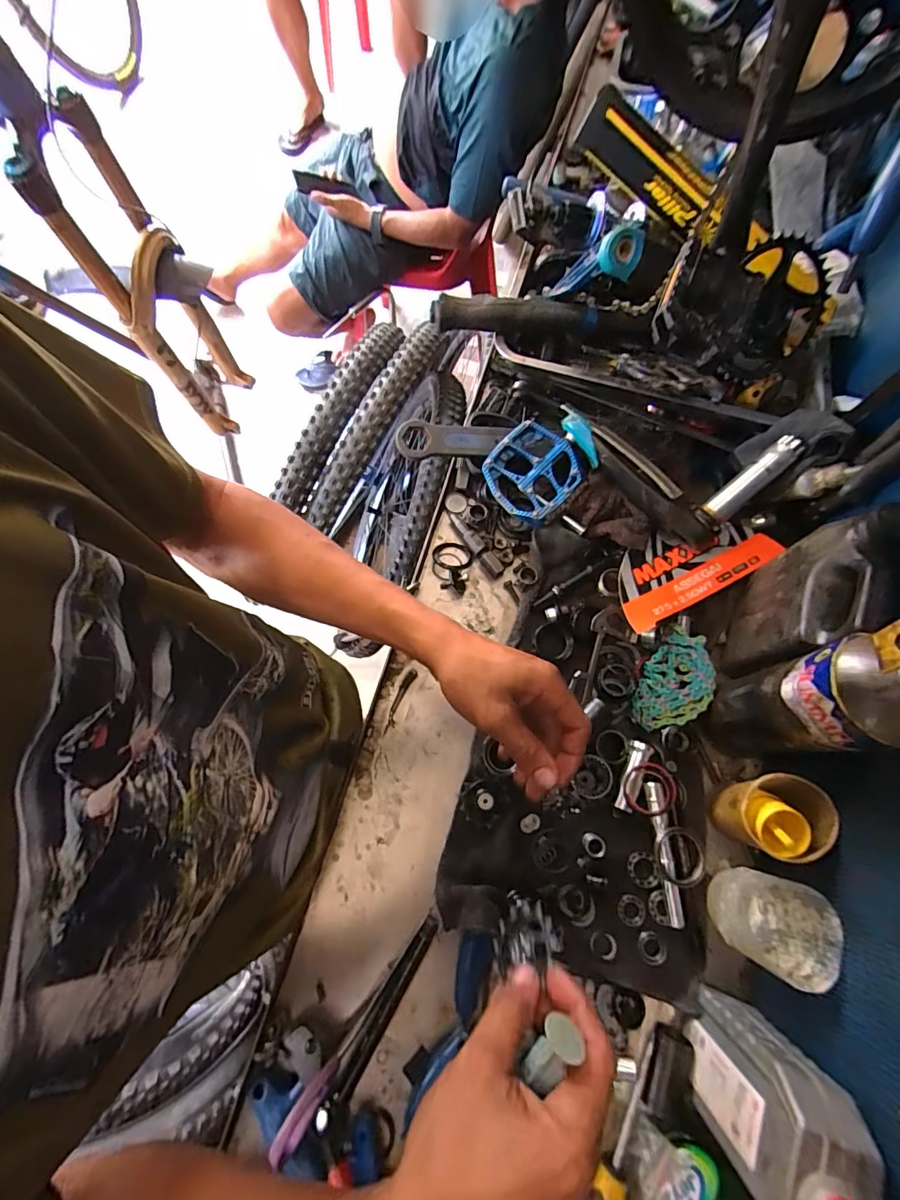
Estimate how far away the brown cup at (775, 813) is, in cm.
43.4
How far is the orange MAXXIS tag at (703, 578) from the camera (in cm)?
54.7
